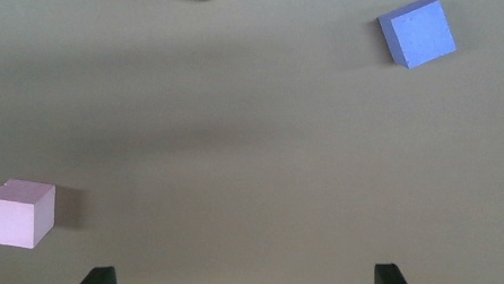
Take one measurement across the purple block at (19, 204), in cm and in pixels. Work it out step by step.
True span ≈ 8.4 cm
Edge pixels: (18, 245), (21, 180)
Span in pixels = √((21 − 18)² + (245 − 180)²) = 65 px
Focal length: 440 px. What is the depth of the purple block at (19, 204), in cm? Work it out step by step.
Depth = focal length × true span ÷ span in pixels = 440 × 8.4 ÷ 65 = 56.9 cm
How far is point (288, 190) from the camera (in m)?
0.60
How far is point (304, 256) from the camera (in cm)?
62.7
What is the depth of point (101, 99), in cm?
56.2
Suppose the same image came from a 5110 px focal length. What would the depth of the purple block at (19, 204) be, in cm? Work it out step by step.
Depth = focal length × true span ÷ span in pixels = 5110 × 8.4 ÷ 65 = 660.4 cm
